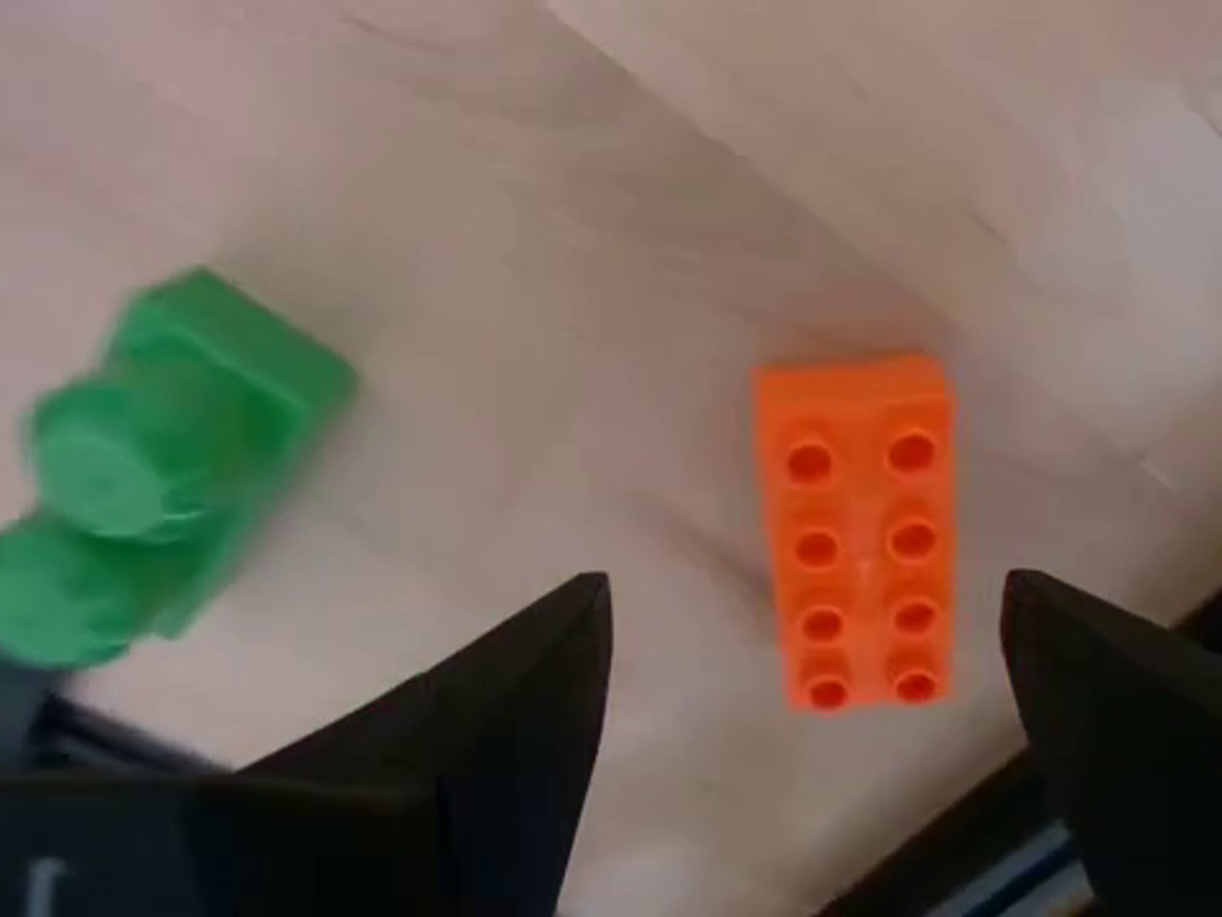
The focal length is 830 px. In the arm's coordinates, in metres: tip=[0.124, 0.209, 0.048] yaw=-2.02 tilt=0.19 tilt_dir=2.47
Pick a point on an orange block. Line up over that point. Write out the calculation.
Orange block: at (854, 531)
Spot straight below the gripper: (798, 481)
Offset right in the image ≈ 0.010 m
Offset up in the image ≈ -0.010 m
Image right, in the arm's axes = (cos(yaw), sin(yaw)) = (cos(-2.02), sin(-2.02)) = (-0.434, -0.901)
Image up, in the arm's axes = (-sin(yaw), cos(yaw)) = (0.901, -0.434)
Move = offset right × image right + offset up × image up = 0.010 × (-0.434, -0.901) + (-0.010) × (0.901, -0.434) = (-0.013, -0.005) m
Goal = tip + move = (0.124, 0.209) + (-0.013, -0.005) = (0.111, 0.204) m
Distance to move = √((-0.013)² + (-0.005)²) = 0.014 m
Lined up before moving (within 0.02 m)? 0.014 < 0.02, so yes
